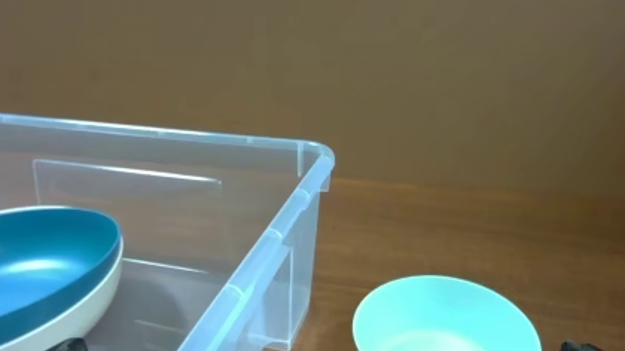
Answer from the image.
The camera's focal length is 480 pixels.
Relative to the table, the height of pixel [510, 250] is 0 centimeters.
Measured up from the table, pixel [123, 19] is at 19 centimeters.
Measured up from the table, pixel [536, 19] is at 21 centimeters.
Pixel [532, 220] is 0 centimeters above the table.
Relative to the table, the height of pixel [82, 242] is 4 centimeters.
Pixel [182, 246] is 3 centimeters above the table.
